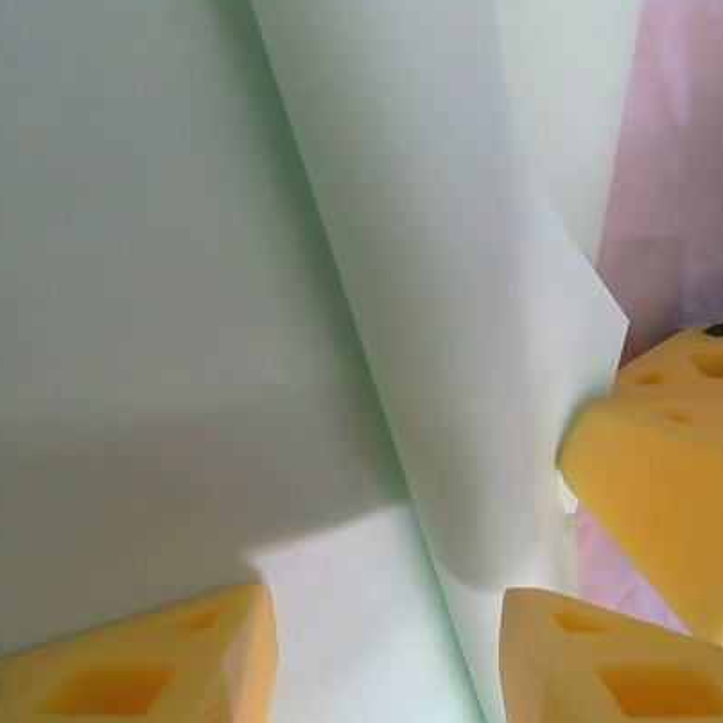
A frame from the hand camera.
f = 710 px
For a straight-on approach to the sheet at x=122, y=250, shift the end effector 2cm left and 5cm up.
